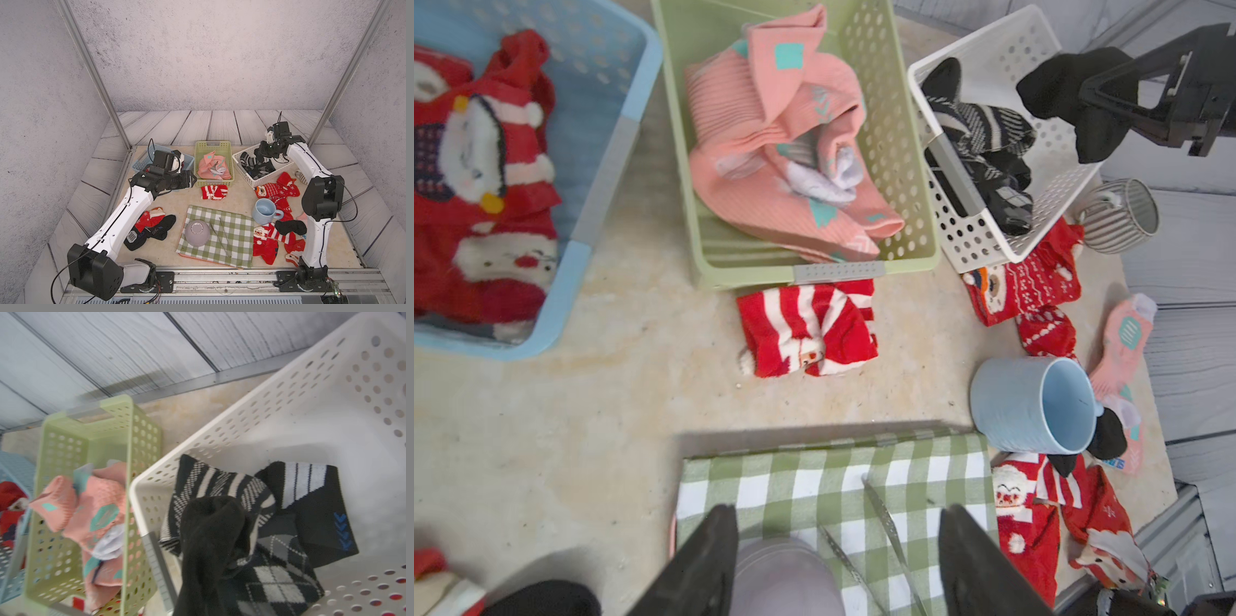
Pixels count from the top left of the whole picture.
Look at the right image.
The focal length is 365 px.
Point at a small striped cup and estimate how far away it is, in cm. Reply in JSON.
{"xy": [1125, 214], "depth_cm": 50.6}
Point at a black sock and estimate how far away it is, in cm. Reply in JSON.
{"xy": [1050, 85], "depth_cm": 32.6}
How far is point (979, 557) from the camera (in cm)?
7.3
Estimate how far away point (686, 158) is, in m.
0.235
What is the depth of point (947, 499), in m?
0.370
